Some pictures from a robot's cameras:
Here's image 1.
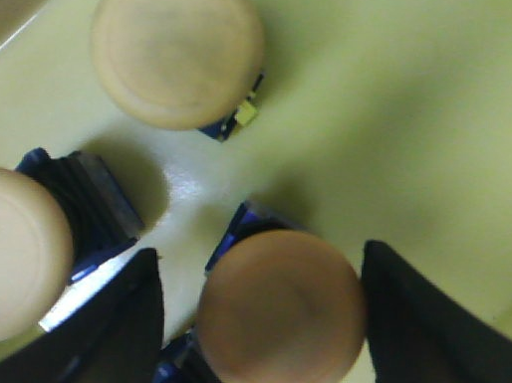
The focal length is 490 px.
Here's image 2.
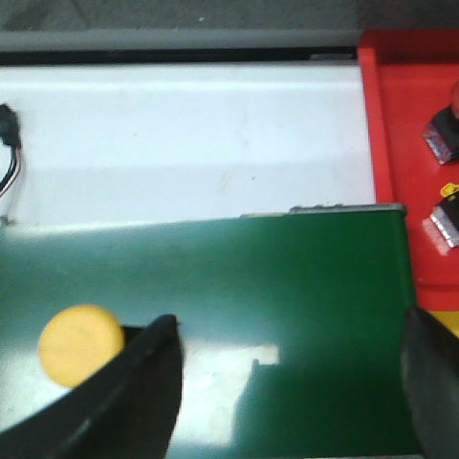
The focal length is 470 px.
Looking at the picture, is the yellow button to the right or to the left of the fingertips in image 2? left
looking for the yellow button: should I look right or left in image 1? left
